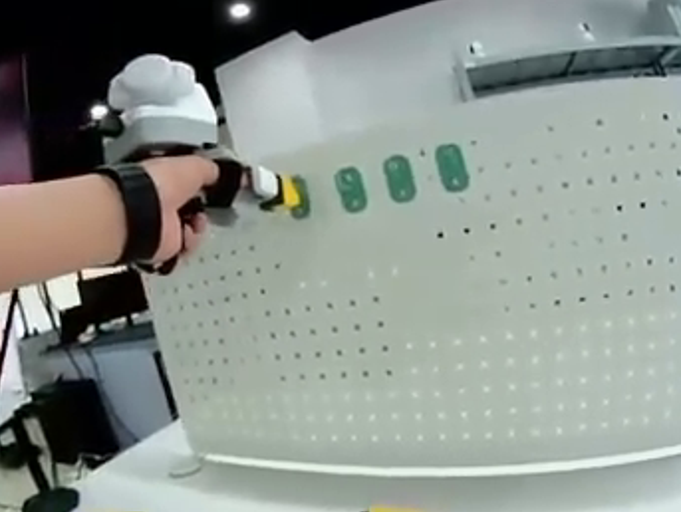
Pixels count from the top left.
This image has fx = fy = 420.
> If you measured straight from the spot at pixel <543, 225> to the spot at pixel <147, 382> with a ruler, what would you get, in feet? Digits only.
7.4
> Estimate how far from the lens the spot at pixel <120, 451> is. Measure in feet. Digits only.
7.2
> For this image, determine the depth of the spot at pixel <429, 6>. Measure in feet. Digits only.
8.5
> Identify whichever of the spot at pixel <147, 382> and the spot at pixel <126, 320> lies farther from the camera.
spot at pixel <126, 320>
> How far is the spot at pixel <147, 276> to the spot at pixel <539, 393>, in feet? Digits only.
1.7
> How far from the camera would you say the spot at pixel <543, 225> is, in feet? Digits only.
1.2
> I'm trying to figure out how much farther back the spot at pixel <147, 276> is than the spot at pixel <539, 393>. Any idea, in feet? Digits only.
0.5
